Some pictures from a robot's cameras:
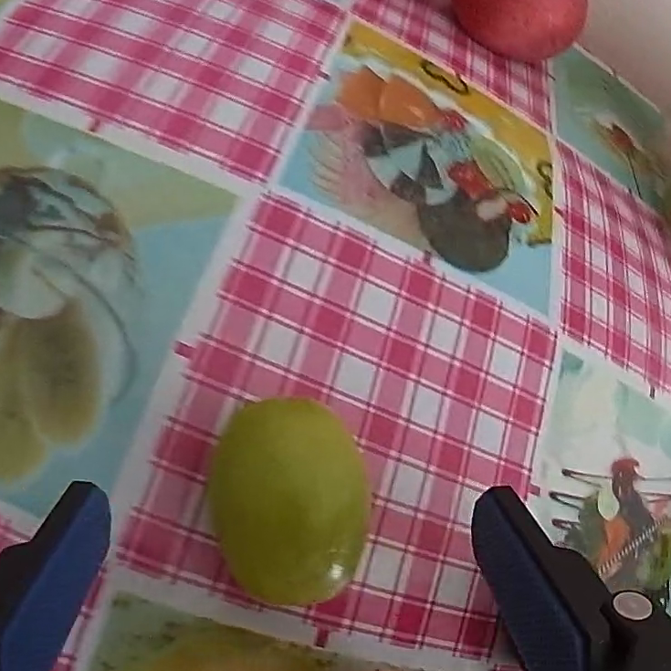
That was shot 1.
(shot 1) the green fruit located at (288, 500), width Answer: Around 38 mm across.
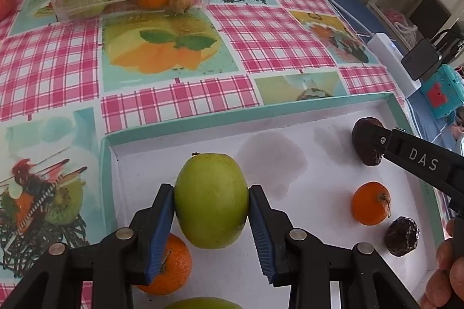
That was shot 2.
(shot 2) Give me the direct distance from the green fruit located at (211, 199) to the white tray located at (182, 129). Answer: 57 mm or so.
